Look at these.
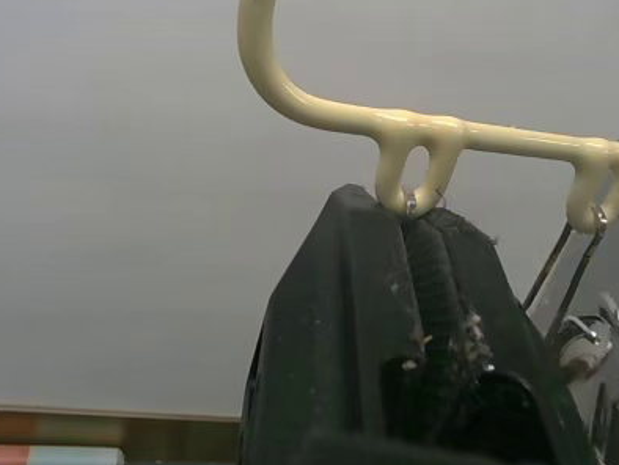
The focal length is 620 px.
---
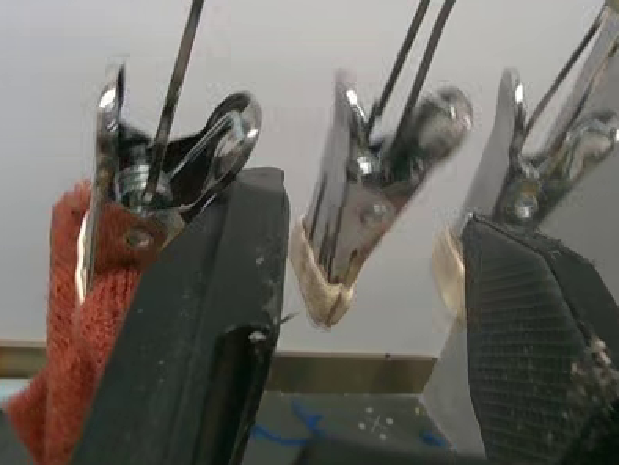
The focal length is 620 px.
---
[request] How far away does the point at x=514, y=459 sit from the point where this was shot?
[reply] 2.8 in
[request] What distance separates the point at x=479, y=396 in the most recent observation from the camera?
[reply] 3.5 in
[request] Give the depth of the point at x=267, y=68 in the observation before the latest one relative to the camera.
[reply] 3.5 in
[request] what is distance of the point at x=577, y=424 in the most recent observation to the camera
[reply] 2.7 in
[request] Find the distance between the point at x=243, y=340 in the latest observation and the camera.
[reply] 2.7 in
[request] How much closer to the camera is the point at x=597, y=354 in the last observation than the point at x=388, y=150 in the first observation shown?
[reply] 0.9 in
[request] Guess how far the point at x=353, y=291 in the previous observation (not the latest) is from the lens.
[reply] 2.8 in
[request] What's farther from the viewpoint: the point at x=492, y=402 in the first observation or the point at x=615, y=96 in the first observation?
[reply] the point at x=615, y=96 in the first observation
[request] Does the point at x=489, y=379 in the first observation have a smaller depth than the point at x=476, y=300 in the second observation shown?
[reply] yep
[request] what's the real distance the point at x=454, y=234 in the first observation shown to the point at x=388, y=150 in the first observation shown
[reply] 0.7 in
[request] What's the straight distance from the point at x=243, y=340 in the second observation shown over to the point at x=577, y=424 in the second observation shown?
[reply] 1.5 in
